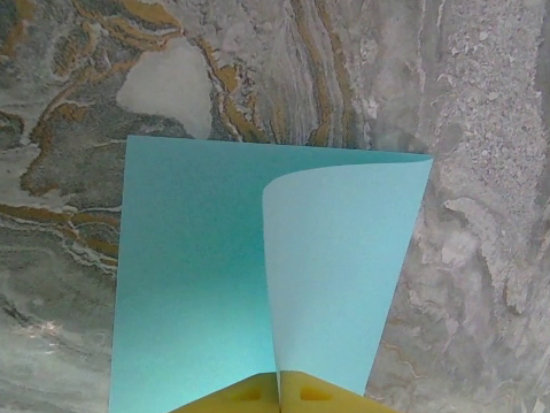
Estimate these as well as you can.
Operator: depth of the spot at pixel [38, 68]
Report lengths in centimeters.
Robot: 7.8 centimetres.
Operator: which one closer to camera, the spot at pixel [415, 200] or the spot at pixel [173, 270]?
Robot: The spot at pixel [173, 270].
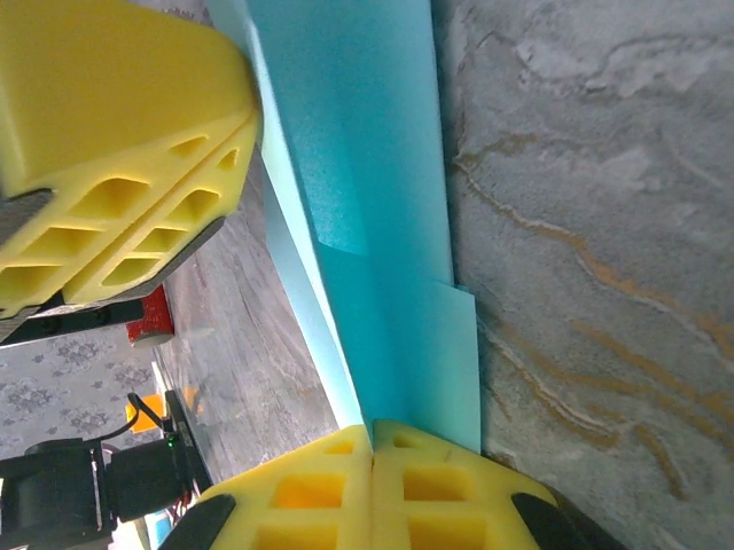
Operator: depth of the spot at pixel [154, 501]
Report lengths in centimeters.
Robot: 39.7 centimetres.
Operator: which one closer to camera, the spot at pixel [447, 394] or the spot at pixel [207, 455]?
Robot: The spot at pixel [447, 394].
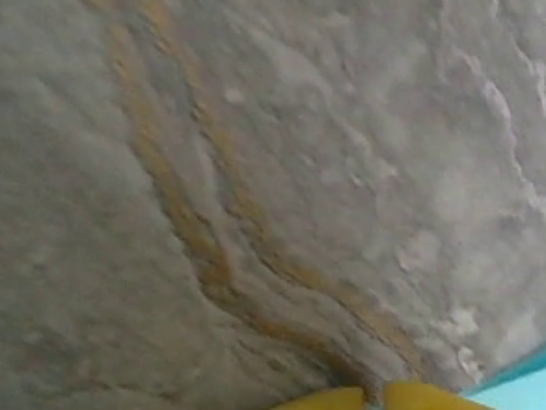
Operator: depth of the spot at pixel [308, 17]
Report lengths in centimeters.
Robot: 7.4 centimetres.
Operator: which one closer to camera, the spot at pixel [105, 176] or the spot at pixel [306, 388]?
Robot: The spot at pixel [105, 176].
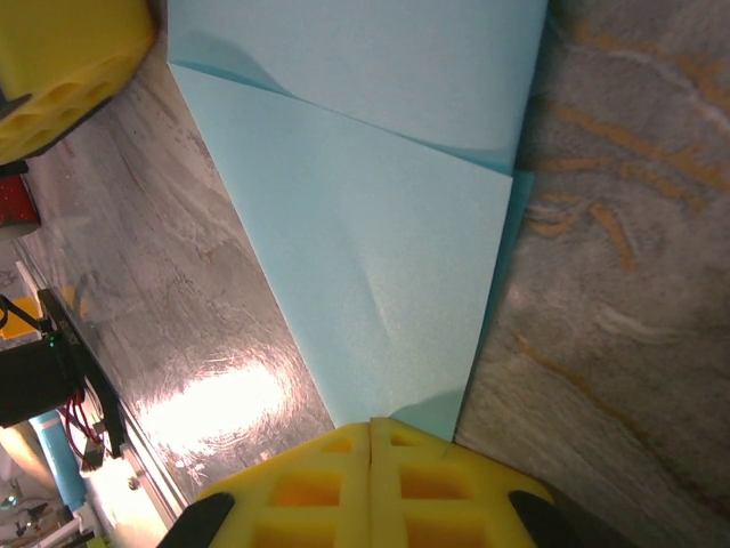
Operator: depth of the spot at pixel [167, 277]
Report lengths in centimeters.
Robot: 16.9 centimetres.
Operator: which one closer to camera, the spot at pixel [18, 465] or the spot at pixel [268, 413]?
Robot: The spot at pixel [268, 413].
